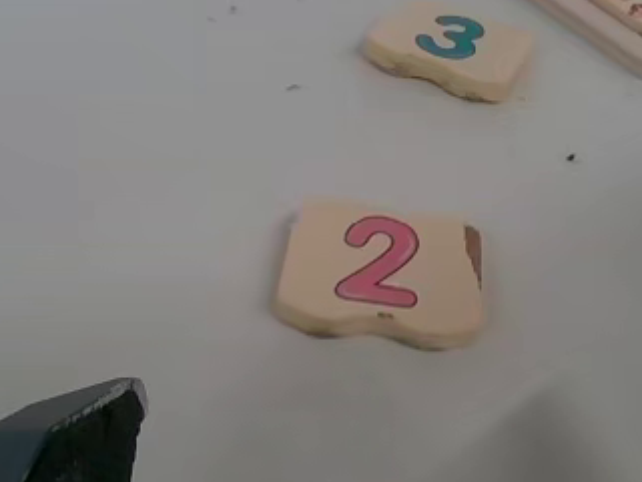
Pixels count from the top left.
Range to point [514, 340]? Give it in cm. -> ~14 centimetres
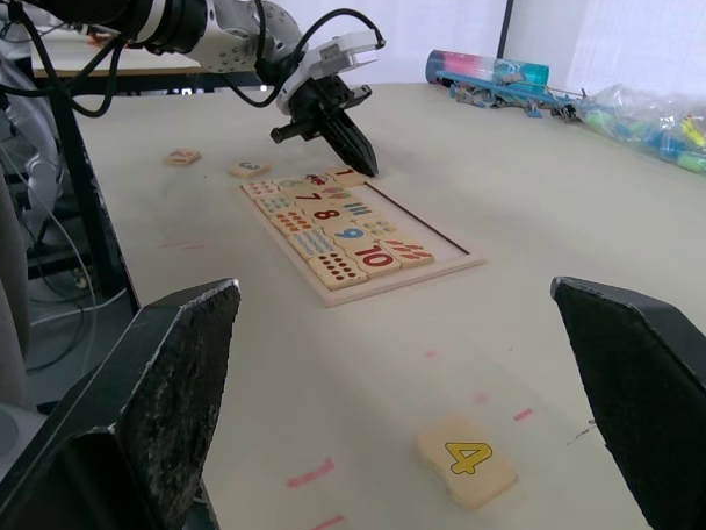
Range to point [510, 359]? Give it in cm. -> ~25 centimetres
